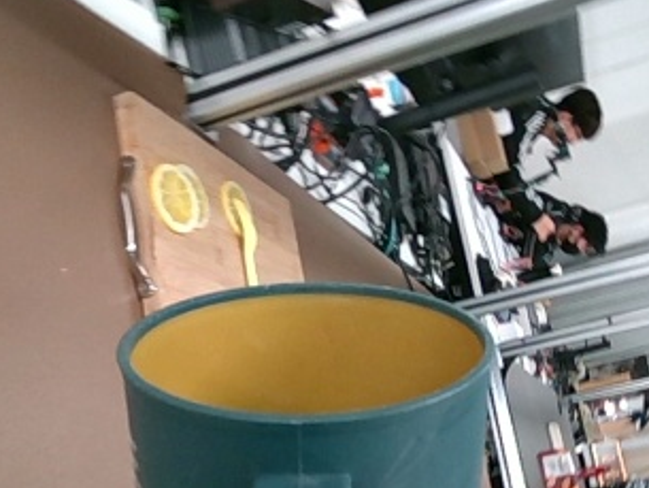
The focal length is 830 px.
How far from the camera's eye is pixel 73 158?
0.617m

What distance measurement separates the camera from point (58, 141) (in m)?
0.606

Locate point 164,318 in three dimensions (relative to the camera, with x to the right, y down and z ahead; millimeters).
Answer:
(-36, 17, 190)

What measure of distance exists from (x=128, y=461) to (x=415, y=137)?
47.31 inches

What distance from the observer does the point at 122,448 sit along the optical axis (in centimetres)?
56.6

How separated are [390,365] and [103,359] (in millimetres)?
412

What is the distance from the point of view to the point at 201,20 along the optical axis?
0.843 m

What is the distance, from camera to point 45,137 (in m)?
0.594

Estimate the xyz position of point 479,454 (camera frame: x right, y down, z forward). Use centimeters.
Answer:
(3.2, 4.4, 16.7)

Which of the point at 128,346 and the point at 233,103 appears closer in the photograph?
the point at 128,346

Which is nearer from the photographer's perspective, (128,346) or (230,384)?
(128,346)

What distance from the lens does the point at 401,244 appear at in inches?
60.50

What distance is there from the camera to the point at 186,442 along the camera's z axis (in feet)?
0.488

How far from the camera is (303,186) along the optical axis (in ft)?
3.584

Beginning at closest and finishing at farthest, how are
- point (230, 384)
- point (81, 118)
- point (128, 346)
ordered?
1. point (128, 346)
2. point (230, 384)
3. point (81, 118)

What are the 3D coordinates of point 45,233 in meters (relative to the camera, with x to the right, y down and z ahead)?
(-0.186, -0.006, 0.560)

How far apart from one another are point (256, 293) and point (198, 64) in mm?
663

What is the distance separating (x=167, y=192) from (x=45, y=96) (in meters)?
0.128

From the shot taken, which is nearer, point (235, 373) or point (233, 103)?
point (235, 373)

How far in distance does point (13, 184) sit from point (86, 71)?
15.9 centimetres

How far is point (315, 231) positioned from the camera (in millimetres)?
1094

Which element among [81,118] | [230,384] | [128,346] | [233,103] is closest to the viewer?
[128,346]

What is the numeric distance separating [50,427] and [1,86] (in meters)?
0.227
